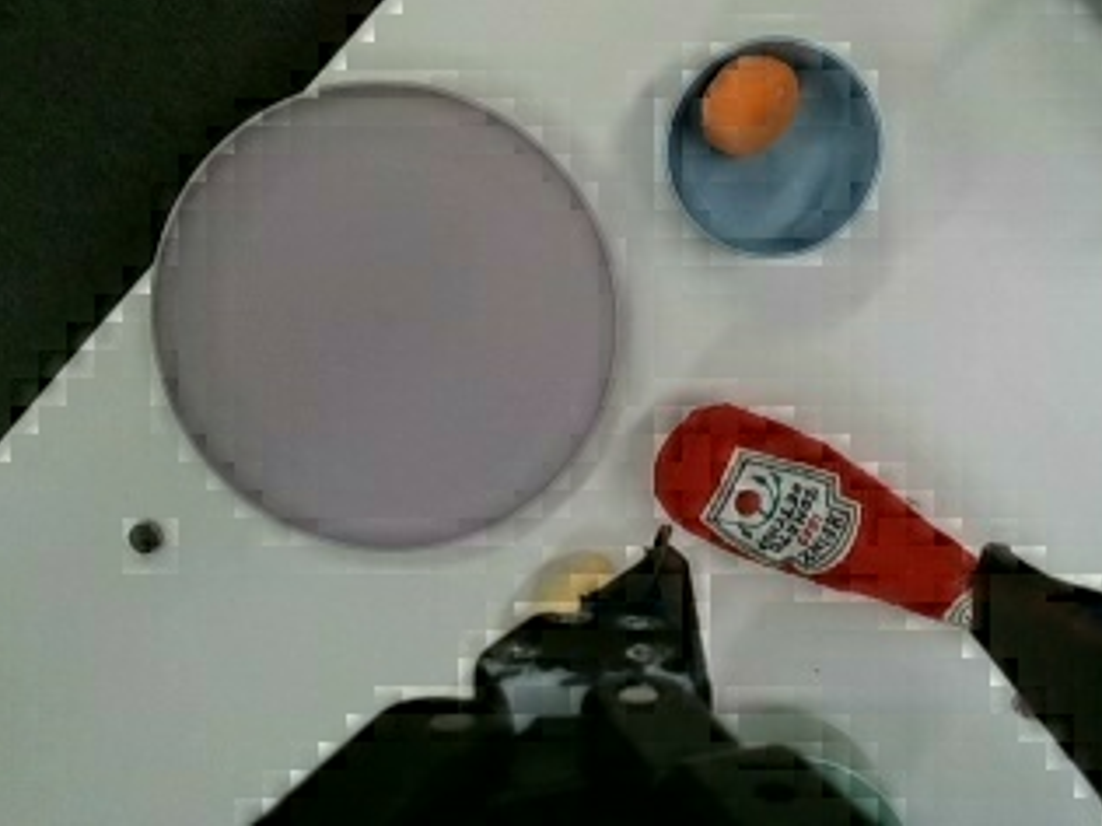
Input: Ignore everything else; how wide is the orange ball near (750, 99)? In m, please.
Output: 0.050
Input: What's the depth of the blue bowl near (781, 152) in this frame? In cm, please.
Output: 57.2
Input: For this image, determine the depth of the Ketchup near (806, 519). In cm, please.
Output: 54.7
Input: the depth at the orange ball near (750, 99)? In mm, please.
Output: 561
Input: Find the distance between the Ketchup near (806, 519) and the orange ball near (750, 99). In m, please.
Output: 0.219
